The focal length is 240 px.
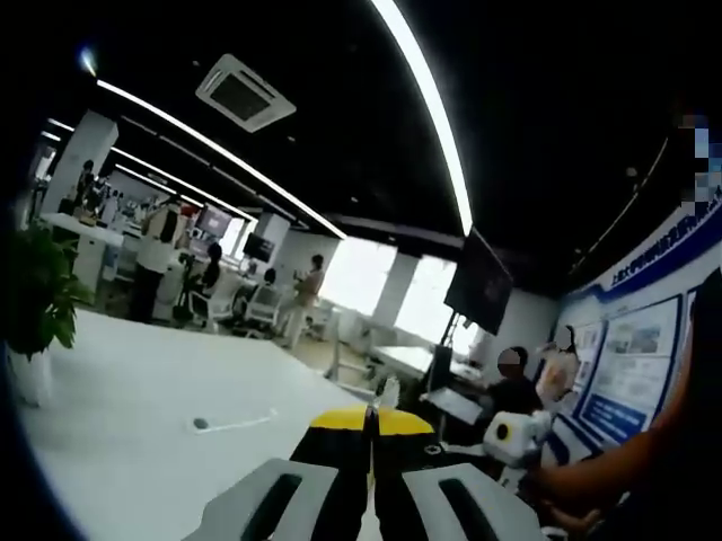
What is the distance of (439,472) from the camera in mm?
51

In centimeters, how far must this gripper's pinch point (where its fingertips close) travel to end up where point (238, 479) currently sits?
43.4

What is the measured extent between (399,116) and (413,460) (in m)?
2.350

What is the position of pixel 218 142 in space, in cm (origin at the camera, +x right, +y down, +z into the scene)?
(-230.6, -227.4, 244.0)

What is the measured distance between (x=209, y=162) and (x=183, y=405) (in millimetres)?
5157

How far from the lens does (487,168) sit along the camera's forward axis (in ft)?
6.425

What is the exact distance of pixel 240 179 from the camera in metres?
4.212

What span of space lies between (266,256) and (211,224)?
1.128 metres

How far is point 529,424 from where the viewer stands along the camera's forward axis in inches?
8.30

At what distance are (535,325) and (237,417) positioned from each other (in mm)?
4982

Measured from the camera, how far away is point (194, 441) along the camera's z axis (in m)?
0.326

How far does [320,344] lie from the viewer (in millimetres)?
4582

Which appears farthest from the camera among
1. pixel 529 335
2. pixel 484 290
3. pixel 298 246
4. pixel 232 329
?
pixel 298 246

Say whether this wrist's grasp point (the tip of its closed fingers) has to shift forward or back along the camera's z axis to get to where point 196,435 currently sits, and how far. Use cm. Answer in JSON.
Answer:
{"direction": "forward", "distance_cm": 22.1}

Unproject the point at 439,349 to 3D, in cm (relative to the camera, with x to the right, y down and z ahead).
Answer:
(30.8, 25.5, 106.8)

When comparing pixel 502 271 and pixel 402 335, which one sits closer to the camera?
pixel 502 271

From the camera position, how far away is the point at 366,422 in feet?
0.292

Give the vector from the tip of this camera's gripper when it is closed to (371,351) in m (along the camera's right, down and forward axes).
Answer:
(-0.015, 0.537, 2.352)

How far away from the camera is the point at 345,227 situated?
17.735 feet

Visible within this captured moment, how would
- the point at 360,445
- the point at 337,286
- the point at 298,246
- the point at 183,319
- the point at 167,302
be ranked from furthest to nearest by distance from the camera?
the point at 298,246 → the point at 337,286 → the point at 183,319 → the point at 167,302 → the point at 360,445

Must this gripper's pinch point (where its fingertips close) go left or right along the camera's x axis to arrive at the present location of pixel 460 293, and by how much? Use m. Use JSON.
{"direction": "right", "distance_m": 0.358}

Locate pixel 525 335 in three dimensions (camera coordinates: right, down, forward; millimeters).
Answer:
(2982, 787, 3979)

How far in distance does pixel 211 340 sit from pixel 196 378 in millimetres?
354

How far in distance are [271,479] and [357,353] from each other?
15.618ft

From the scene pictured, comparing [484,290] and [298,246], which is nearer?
[484,290]

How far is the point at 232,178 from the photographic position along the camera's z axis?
4156 mm
